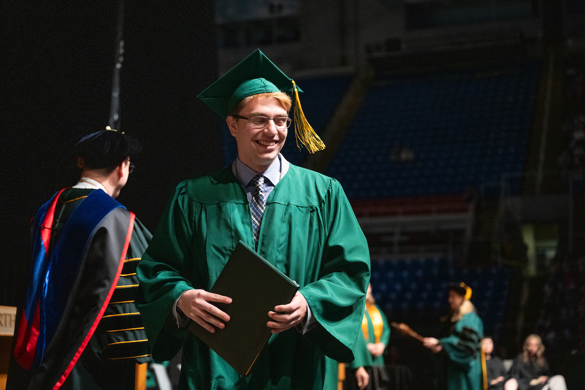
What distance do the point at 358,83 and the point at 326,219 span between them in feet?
52.4

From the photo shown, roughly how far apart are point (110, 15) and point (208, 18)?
519 mm

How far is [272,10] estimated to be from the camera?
17.5m

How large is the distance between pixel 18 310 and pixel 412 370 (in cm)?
689

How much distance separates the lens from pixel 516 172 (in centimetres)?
1255

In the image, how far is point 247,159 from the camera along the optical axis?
1773mm

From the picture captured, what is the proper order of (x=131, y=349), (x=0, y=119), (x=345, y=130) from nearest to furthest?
1. (x=131, y=349)
2. (x=0, y=119)
3. (x=345, y=130)

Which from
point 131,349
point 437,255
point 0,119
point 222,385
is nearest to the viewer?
point 222,385

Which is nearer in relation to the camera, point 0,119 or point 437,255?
point 0,119

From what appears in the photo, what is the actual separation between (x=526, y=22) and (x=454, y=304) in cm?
1223

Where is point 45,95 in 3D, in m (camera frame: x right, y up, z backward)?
(-1.15, 0.46, -2.89)

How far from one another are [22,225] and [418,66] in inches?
599

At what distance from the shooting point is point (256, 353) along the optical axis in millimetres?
1515

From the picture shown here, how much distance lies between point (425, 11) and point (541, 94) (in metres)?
4.11

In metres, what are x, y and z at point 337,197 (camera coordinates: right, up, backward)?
(0.13, -0.01, -1.79)

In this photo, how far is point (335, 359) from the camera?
5.30 ft

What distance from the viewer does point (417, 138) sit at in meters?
14.4

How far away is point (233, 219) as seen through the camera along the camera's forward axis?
1.70m

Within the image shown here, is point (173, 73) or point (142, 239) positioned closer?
point (142, 239)

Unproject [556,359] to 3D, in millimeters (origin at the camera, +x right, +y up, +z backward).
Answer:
(2967, -1849, -6992)

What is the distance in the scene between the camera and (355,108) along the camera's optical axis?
16.8m

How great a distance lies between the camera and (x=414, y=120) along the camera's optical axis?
592 inches

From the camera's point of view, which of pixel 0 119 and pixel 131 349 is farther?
pixel 0 119
